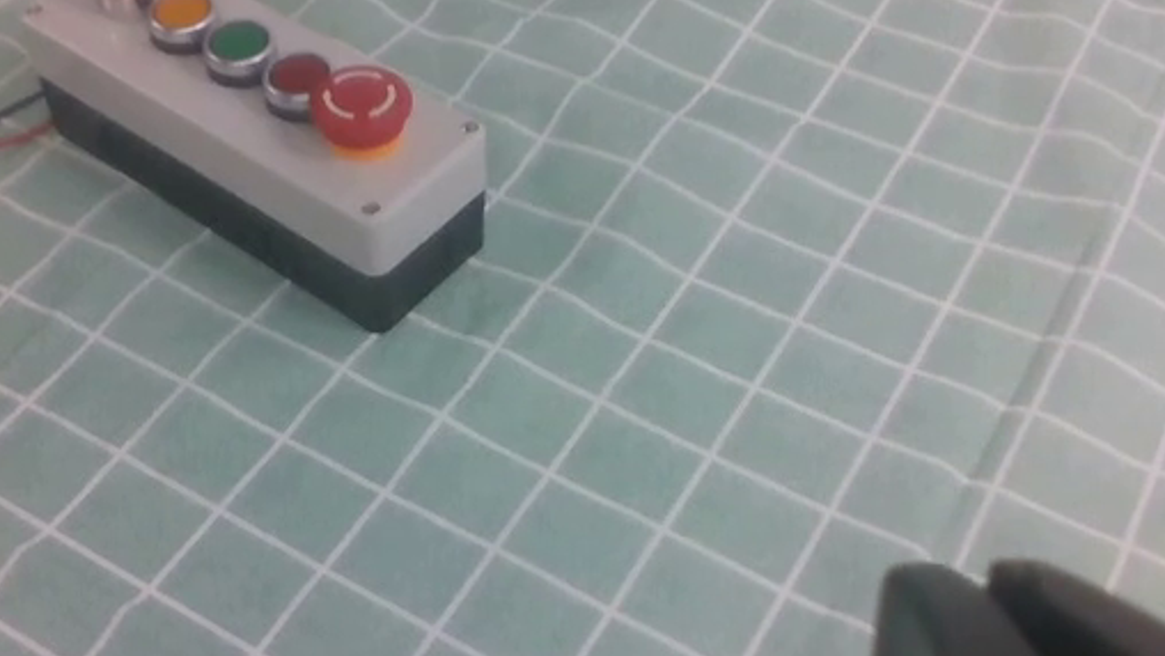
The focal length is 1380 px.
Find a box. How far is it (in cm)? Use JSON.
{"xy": [253, 136], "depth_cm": 53.9}
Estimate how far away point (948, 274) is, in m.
0.581
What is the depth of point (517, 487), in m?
0.517
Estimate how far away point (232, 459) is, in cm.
52.7
